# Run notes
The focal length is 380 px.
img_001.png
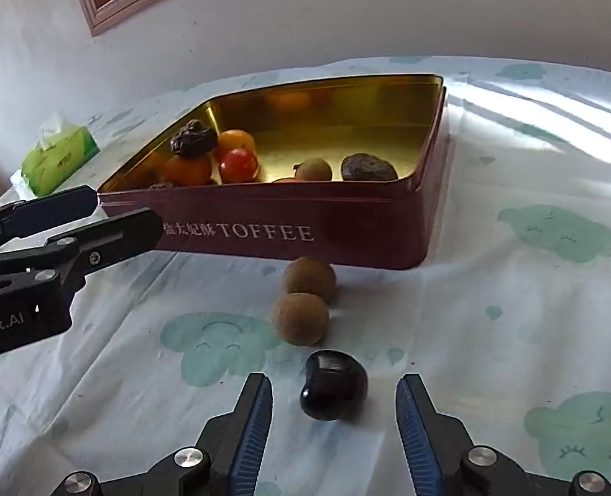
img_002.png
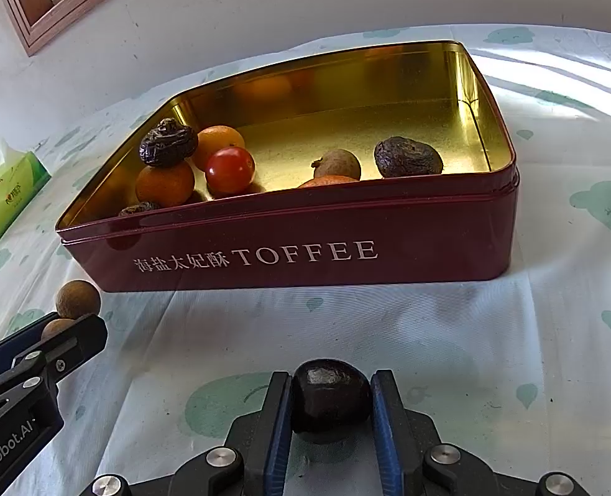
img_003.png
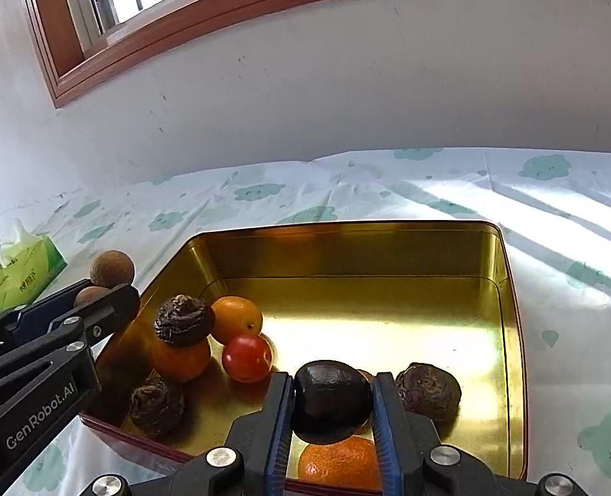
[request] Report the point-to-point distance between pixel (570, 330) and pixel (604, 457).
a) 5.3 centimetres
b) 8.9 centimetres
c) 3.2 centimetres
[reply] b)
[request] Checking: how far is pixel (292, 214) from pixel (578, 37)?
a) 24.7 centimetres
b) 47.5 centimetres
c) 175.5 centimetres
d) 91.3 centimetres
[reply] b)
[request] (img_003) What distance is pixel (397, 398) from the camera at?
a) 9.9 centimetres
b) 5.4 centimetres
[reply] a)
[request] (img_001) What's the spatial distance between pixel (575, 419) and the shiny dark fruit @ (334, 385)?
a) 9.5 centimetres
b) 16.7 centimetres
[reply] a)
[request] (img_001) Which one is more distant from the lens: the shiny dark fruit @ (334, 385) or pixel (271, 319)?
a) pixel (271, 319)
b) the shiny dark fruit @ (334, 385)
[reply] a)
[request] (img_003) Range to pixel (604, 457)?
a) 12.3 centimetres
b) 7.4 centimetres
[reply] a)
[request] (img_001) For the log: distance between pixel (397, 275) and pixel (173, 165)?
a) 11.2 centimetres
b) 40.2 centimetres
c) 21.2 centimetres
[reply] c)
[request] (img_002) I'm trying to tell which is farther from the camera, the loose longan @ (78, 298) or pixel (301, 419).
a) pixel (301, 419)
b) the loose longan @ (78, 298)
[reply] b)
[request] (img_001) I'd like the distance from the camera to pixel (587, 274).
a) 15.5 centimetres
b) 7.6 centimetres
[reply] a)
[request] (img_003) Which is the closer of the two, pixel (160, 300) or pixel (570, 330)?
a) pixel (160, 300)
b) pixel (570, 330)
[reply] b)
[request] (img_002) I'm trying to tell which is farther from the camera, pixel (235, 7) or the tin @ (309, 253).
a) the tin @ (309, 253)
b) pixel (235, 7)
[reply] b)
